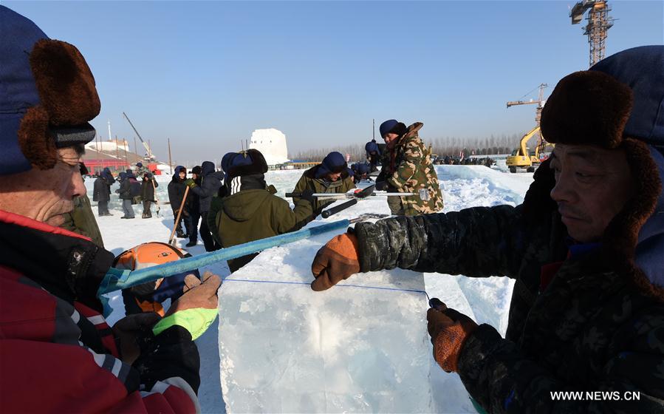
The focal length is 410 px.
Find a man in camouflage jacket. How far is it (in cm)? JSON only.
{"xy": [408, 170], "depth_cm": 404.3}
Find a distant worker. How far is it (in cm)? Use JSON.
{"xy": [252, 208], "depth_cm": 312.0}
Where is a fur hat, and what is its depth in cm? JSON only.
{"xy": [247, 163], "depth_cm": 321.6}
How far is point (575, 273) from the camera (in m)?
1.360
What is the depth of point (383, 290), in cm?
159.1
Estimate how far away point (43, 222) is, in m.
1.435
